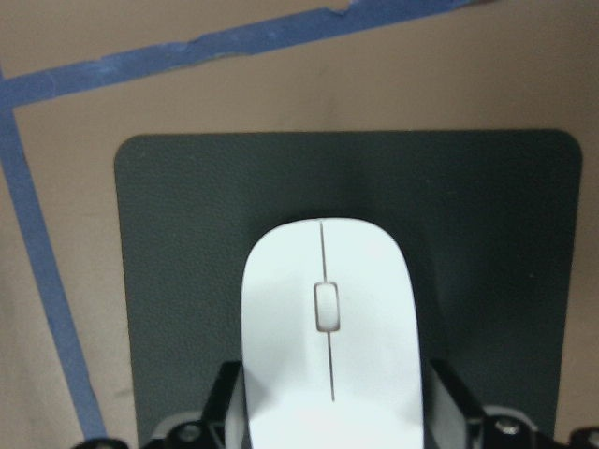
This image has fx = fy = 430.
**how much to nudge the hand left or right for the mouse near column 331, row 351
Give it in inches. Reply in plain English.**
For the mouse near column 331, row 351: 0.1 in to the left.

**Please tell me how far I should go up or down in the tool frame to center on the mouse near column 331, row 351. Give it in inches. Tell me briefly.**
0.8 in up in the tool frame.

